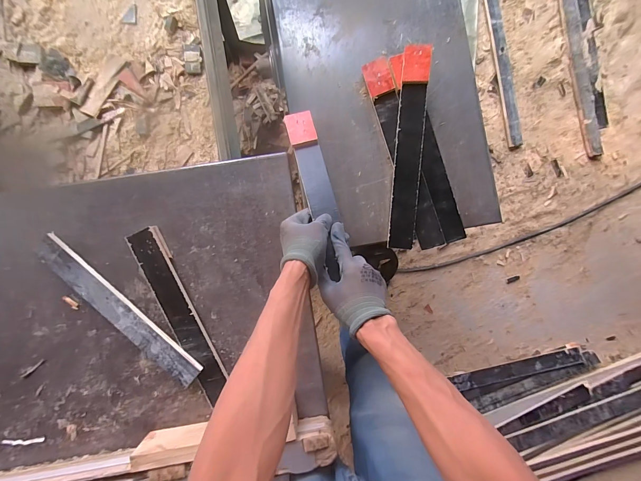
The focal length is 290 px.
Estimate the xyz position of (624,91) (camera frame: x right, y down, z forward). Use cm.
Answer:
(148.4, -72.7, 143.5)

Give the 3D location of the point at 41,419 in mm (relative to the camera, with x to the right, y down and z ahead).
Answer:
(-518, 332, 546)

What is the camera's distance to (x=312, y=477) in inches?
20.15

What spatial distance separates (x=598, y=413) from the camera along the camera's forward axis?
1.292 meters

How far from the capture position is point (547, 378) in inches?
53.05

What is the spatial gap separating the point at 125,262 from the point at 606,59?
213.4 cm

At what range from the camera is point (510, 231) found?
1365 millimetres

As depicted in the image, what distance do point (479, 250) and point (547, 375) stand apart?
2.126 feet

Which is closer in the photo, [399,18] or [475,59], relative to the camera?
[399,18]

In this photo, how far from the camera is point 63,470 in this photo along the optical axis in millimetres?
523

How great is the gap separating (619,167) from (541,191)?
45.2 cm

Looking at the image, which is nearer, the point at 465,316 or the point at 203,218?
the point at 203,218

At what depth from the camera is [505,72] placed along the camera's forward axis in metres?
1.354

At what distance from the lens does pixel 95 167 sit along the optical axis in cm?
63.3

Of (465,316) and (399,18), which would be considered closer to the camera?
(399,18)

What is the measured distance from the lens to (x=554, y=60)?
1367 millimetres

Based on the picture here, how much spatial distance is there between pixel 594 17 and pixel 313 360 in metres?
1.983

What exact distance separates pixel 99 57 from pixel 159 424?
0.776 meters

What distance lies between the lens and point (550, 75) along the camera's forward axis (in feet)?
4.498

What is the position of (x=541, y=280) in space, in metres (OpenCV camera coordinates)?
(1.052, 0.189, 1.398)

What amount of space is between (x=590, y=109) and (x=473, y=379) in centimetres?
138.7
